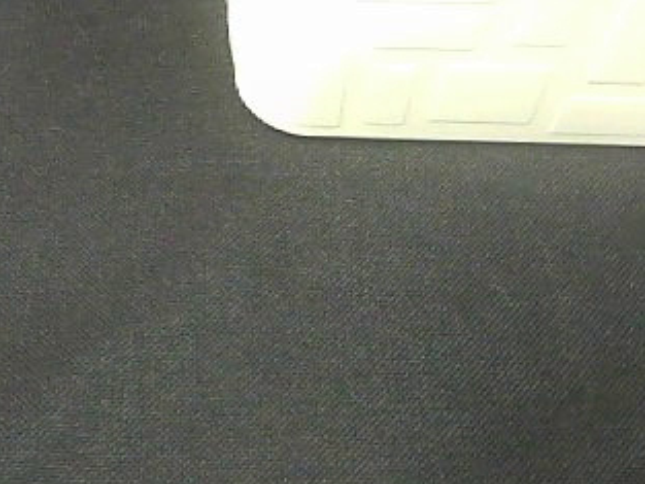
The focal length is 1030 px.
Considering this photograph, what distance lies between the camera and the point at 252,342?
1.209ft

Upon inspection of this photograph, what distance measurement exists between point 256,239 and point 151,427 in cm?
8.4

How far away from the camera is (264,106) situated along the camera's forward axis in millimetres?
407

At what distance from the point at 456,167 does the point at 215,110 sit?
0.102 metres

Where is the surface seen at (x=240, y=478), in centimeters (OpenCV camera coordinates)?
(-2.7, 7.8, 34.1)

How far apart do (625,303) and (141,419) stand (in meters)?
0.181

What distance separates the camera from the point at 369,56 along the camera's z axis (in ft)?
1.205

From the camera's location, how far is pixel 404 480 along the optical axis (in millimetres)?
344

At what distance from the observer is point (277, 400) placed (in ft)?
1.171

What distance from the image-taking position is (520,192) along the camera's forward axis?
41.2 centimetres

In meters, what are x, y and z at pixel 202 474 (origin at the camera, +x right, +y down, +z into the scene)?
(-0.040, 0.077, 0.341)

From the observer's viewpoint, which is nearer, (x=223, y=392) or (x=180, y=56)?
(x=223, y=392)

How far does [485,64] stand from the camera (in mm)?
371

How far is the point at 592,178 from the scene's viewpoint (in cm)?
41.8

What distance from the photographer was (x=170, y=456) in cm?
34.4

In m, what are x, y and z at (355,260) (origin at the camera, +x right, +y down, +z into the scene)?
(0.012, 0.007, 0.391)

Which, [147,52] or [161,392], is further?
[147,52]

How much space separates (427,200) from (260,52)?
9.0 cm

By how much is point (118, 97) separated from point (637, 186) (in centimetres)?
21.4

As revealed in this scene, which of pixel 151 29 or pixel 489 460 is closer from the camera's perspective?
pixel 489 460

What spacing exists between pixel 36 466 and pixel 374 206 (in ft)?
0.521
